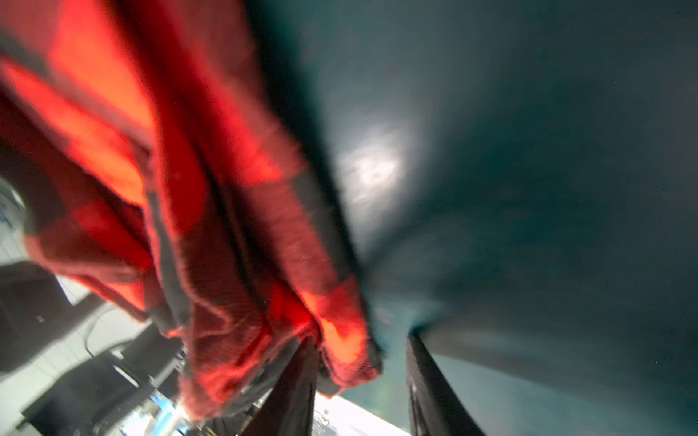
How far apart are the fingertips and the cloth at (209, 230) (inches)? 2.6
